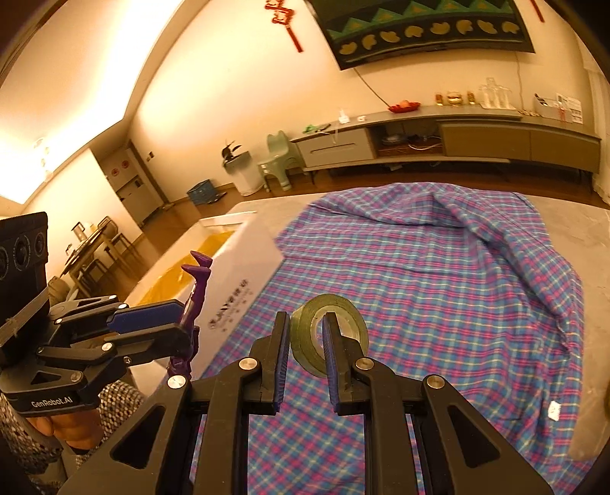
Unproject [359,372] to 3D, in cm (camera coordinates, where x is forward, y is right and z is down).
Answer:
(7.5, 2.0, 4.1)

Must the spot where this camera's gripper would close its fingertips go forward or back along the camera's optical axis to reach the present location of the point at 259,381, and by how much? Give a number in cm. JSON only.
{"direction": "back", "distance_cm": 5.5}

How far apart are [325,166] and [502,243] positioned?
1.640 m

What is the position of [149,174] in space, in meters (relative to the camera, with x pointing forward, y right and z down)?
(4.317, -3.596, -1.943)

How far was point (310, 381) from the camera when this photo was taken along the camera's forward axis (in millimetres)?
260

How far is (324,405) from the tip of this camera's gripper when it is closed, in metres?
0.166

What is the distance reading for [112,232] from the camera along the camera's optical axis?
119.87 inches

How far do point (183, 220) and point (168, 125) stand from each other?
1.603m

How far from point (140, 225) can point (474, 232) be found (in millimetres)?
5678

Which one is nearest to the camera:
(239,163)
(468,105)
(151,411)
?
(151,411)

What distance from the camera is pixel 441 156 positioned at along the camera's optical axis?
1.134 metres

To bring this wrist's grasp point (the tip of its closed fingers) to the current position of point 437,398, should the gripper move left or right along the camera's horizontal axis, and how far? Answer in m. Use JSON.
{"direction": "right", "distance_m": 0.042}

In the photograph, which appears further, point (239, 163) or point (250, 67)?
point (239, 163)

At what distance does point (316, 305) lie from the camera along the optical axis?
0.418 ft

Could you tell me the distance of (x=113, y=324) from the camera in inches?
4.51

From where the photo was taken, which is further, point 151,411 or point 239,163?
point 239,163

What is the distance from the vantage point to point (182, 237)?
0.502 meters

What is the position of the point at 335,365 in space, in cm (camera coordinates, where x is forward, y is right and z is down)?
(8.0, 1.1, 4.0)

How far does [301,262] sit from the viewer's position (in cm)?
44.6

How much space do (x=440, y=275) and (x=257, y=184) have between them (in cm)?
242.5

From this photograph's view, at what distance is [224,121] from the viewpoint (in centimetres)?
225.0

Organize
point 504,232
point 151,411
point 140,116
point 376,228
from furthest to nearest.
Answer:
point 140,116
point 376,228
point 504,232
point 151,411

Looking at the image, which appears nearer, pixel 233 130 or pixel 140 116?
pixel 233 130

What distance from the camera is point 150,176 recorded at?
14.273ft

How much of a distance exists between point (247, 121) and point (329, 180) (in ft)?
3.745

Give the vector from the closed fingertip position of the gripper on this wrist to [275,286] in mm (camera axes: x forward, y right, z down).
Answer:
(295, -54, 15)

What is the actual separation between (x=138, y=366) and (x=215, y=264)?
35.0 centimetres
